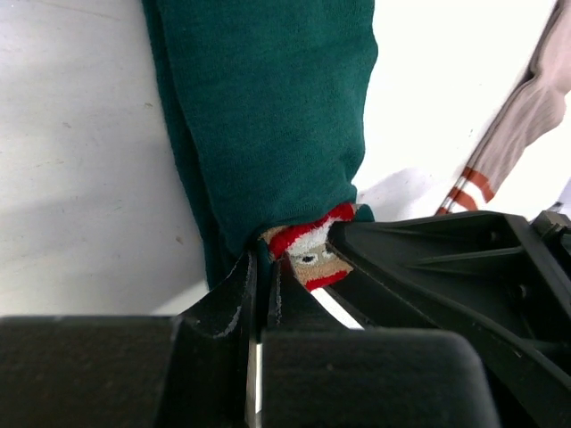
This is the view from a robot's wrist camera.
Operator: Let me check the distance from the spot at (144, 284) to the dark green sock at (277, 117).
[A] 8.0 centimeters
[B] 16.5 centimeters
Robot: A
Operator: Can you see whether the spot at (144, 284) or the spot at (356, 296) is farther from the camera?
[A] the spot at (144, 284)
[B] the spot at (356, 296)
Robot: B
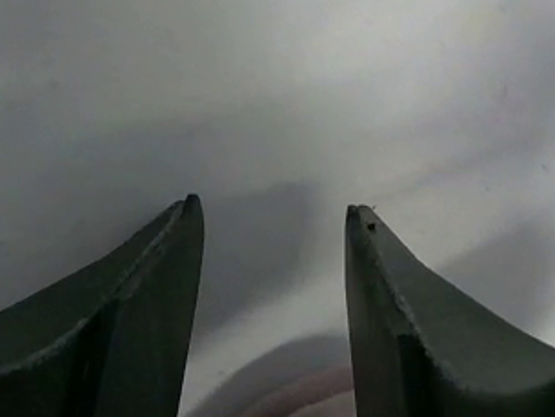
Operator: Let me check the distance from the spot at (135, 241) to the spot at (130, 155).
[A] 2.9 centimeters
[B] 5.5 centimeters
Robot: A
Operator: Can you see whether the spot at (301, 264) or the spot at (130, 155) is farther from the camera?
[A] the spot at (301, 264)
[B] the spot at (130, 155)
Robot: A
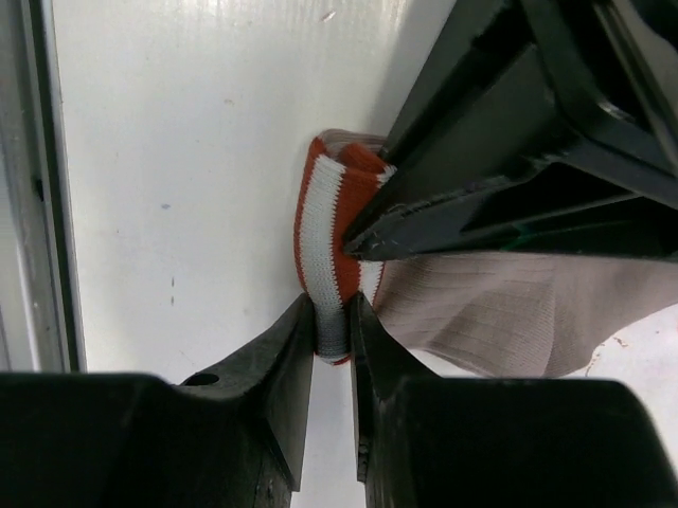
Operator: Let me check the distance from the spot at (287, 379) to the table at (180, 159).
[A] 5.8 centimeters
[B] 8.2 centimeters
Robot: B
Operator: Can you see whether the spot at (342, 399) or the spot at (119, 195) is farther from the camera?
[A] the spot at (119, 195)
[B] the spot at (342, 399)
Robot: B
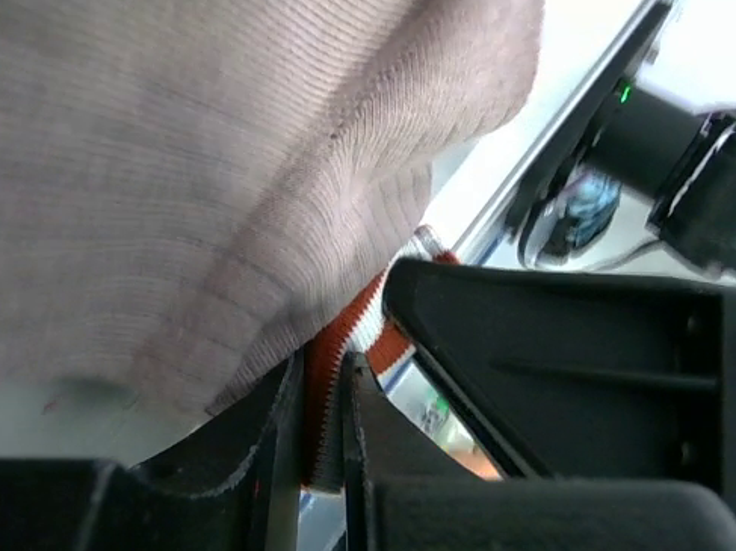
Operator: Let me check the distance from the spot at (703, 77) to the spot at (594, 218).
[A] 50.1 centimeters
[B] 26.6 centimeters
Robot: B
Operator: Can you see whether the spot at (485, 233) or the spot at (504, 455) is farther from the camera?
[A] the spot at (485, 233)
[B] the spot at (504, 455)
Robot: A
